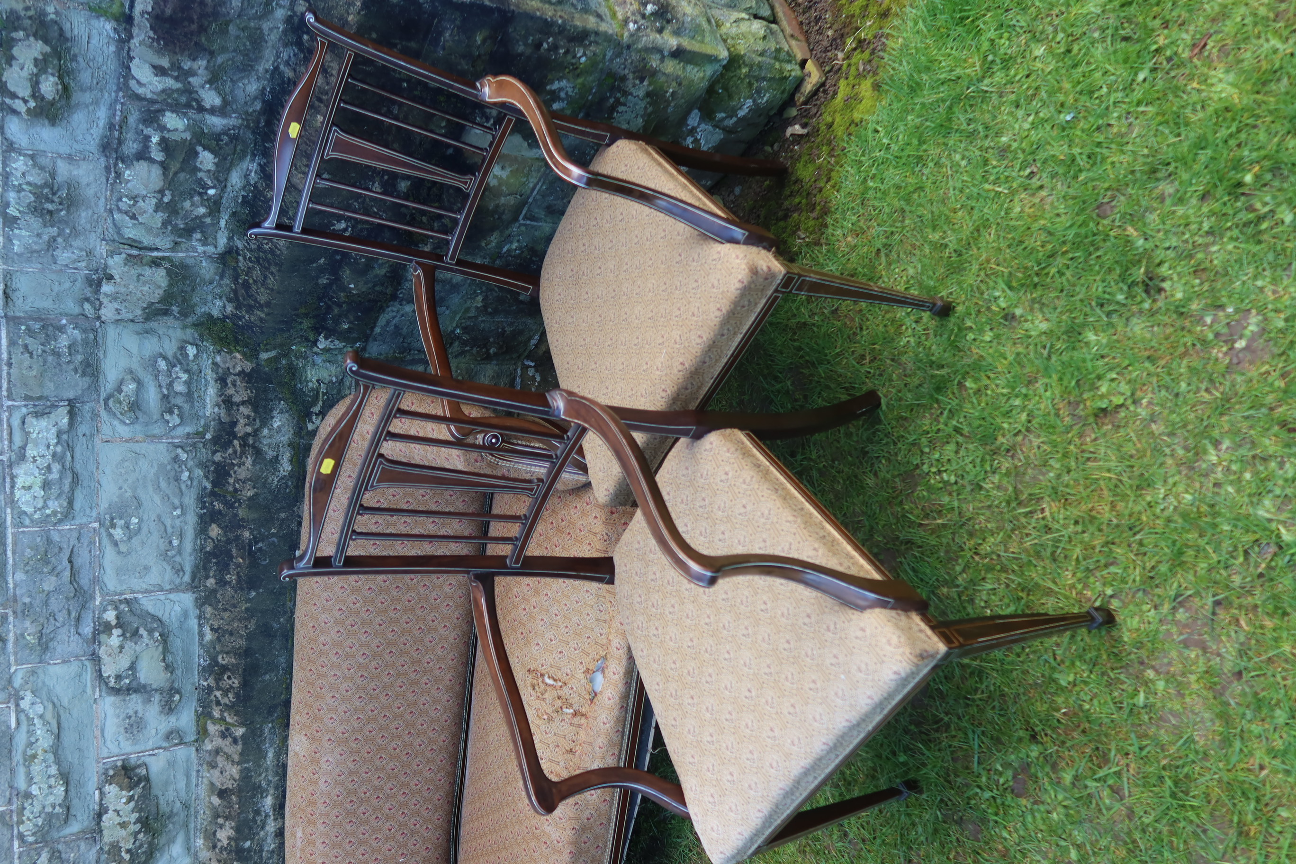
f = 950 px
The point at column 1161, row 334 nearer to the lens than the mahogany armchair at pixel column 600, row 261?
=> Yes
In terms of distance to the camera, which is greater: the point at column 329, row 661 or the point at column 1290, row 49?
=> The point at column 329, row 661 is further away.
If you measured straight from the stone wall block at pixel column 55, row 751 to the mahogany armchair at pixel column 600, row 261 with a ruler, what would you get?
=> They're about 120 centimeters apart.
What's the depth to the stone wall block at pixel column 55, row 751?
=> I'd estimate 156 centimeters.
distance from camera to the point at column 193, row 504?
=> The point at column 193, row 504 sits about 168 centimeters away.
